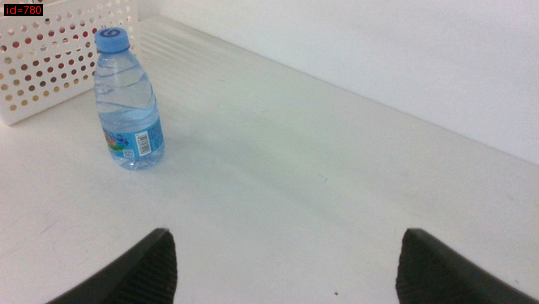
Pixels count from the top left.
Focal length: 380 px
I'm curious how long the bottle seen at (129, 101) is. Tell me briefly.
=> Roughly 16.6 cm.
